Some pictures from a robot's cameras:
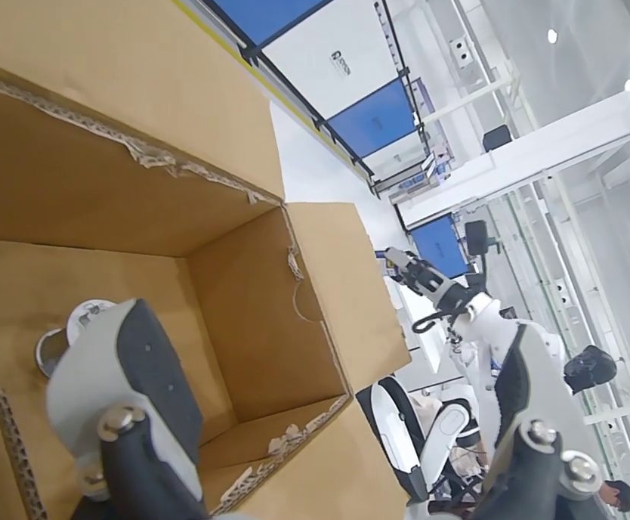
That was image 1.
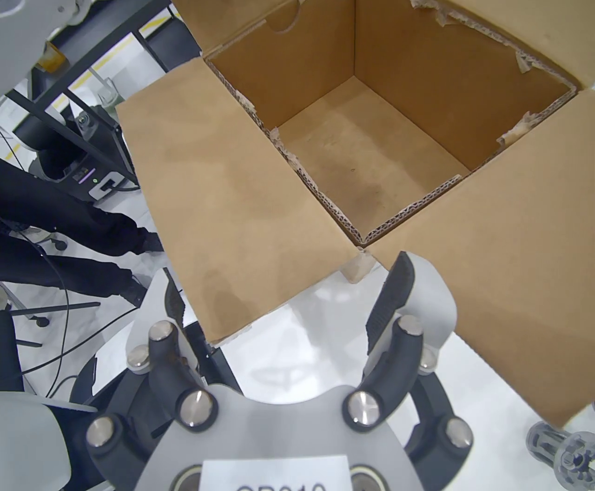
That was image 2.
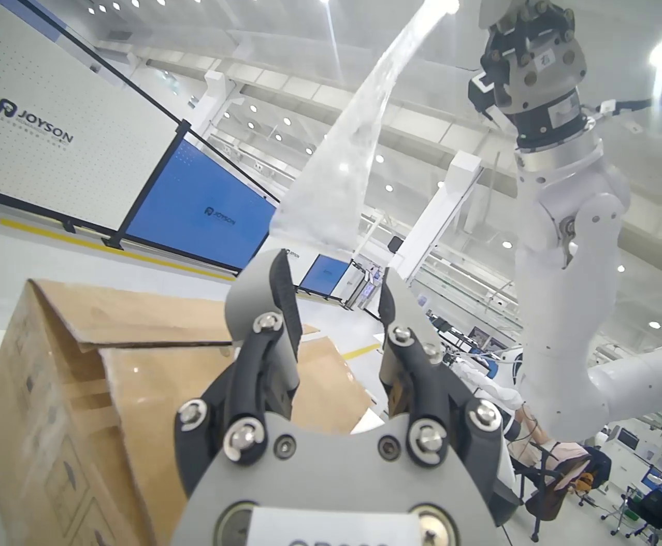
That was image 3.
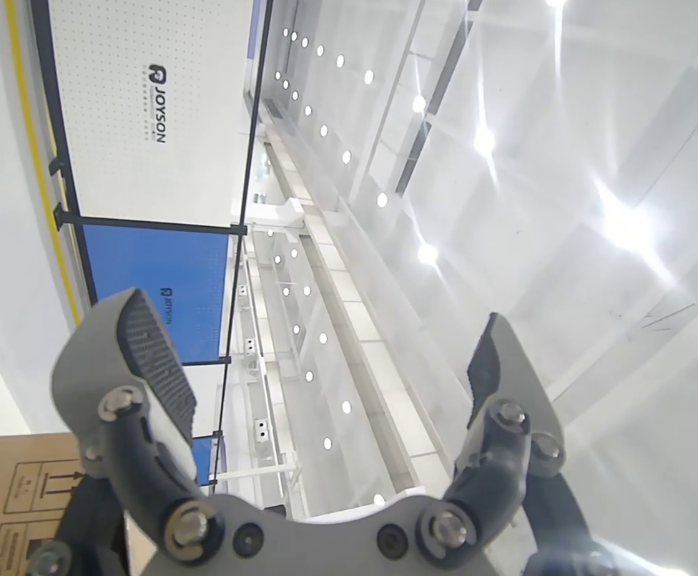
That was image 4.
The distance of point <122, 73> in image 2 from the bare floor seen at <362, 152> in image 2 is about 2.15m.
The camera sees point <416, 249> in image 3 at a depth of 5.13m.
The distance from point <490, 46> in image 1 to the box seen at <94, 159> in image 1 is 7.02m.
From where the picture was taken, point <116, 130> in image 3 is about 1.61m away.
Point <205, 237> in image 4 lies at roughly 2.31m from the camera.
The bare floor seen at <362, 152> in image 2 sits 0.35m from the camera.
